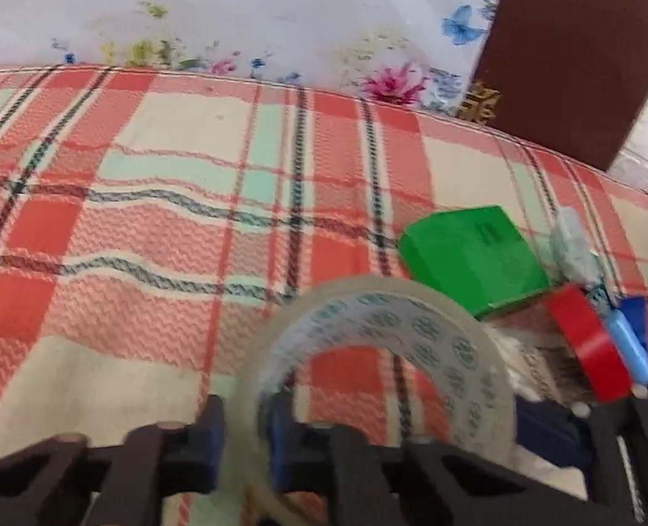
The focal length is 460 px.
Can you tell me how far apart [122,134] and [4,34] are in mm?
182

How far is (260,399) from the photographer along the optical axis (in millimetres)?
125

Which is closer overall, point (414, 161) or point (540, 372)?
point (540, 372)

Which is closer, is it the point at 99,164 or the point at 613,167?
the point at 99,164

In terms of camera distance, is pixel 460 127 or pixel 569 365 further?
pixel 460 127

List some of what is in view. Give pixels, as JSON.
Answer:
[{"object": "clear tape roll", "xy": [386, 358]}]

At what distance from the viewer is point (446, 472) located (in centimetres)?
7.8

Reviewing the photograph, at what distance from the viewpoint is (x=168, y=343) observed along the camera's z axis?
0.536 ft

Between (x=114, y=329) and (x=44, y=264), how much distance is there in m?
0.047

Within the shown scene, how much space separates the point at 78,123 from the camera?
23.5cm

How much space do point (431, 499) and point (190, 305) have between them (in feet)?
0.423

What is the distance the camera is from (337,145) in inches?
10.93

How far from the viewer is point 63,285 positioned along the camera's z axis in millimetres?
166

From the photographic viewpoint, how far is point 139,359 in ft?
0.511

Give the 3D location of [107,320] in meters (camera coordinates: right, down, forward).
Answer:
(-0.083, 0.021, 0.162)

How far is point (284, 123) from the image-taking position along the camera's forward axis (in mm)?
280

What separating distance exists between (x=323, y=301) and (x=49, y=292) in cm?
11.3

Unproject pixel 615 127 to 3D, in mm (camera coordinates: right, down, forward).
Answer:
(293, -137, 375)
